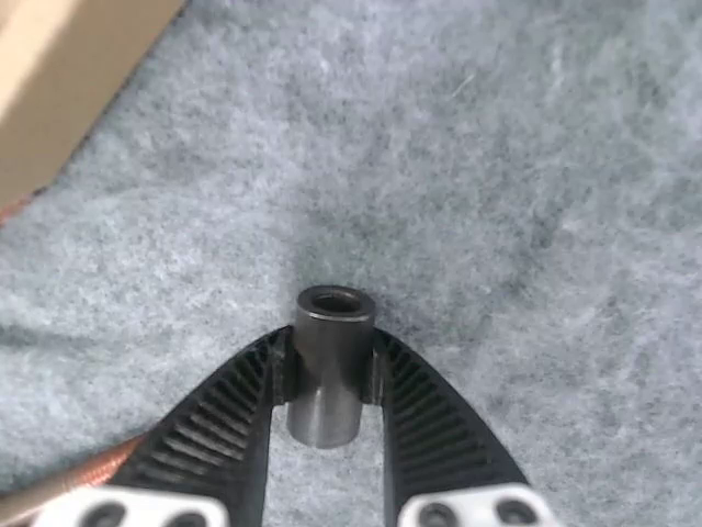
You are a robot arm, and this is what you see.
> How far is the sleeve at pixel (x=331, y=318) to the point at (x=590, y=467)? A rough figure will do.
Taking depth into account, the sleeve at pixel (x=331, y=318) and the point at (x=590, y=467) are 9 cm apart.
> How far is the point at (x=128, y=507) to the point at (x=30, y=495)? A rough figure will do.
Taking depth into account, the point at (x=128, y=507) and the point at (x=30, y=495) are 9 cm apart.
> How far is the point at (x=281, y=17) to the point at (x=40, y=223)? A rough figure will do.
Taking depth into account, the point at (x=281, y=17) and the point at (x=40, y=223) are 7 cm apart.
> How far is the point at (x=44, y=125) to the point at (x=51, y=193)? A rough figure will do.
Taking depth into account, the point at (x=44, y=125) and the point at (x=51, y=193) are 4 cm apart.
